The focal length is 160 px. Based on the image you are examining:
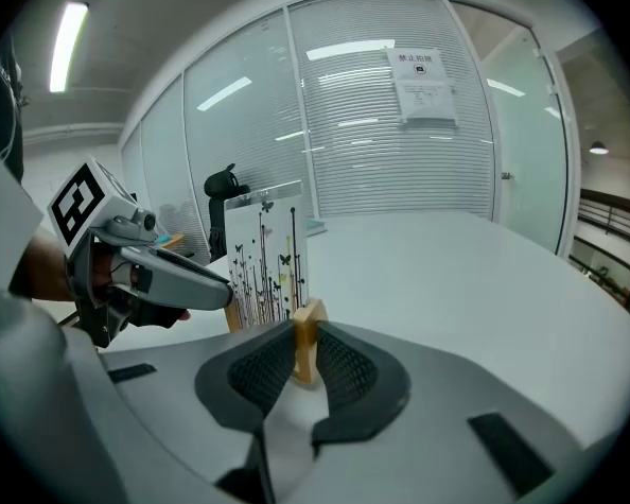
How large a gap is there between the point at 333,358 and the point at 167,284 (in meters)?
0.136

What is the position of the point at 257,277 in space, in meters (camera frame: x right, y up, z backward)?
(-0.045, -0.020, -0.120)

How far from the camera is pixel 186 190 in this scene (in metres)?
1.233

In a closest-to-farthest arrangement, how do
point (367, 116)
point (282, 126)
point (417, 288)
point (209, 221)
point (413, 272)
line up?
point (417, 288)
point (413, 272)
point (367, 116)
point (282, 126)
point (209, 221)

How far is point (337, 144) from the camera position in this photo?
783mm

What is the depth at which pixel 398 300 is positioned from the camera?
0.774ft

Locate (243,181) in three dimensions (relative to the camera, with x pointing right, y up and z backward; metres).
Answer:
(-0.522, 0.509, -1.043)

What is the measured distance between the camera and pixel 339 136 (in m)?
0.760

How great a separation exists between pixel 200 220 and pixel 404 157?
1.686 metres

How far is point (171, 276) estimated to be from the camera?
0.334 feet

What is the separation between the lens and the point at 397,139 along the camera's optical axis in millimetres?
683

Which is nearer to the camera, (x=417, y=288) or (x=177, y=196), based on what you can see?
(x=417, y=288)

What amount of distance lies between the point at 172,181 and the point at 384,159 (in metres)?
1.975

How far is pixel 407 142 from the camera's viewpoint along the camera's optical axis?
673 mm

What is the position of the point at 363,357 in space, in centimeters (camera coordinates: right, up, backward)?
(2.2, -4.9, -6.6)

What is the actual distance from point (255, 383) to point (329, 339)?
48mm

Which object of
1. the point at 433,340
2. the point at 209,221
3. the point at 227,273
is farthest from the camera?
the point at 209,221

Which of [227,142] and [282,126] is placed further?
[227,142]

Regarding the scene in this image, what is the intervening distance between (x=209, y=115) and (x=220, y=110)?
12.7cm

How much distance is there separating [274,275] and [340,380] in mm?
81

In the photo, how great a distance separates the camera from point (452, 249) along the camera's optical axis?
0.342 meters

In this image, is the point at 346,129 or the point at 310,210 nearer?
the point at 346,129

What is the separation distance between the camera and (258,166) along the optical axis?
0.965 m
